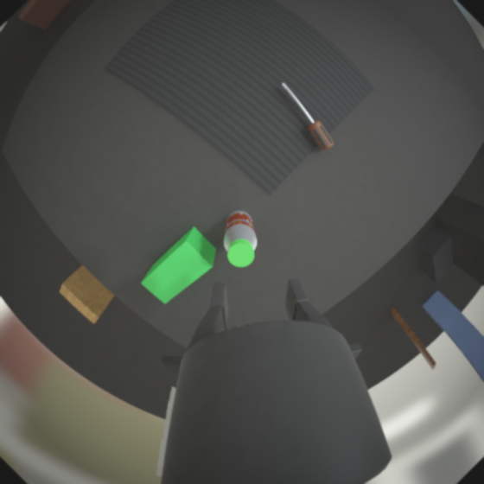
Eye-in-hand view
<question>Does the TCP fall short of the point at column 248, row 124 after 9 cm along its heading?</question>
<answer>Yes.</answer>
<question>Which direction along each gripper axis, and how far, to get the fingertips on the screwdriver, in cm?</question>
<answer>10.3 right, 14.3 up, 19.1 forward</answer>
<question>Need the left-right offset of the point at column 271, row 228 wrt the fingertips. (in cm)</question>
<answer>4.5 right</answer>
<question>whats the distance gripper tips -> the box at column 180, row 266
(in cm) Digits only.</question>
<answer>18.9</answer>
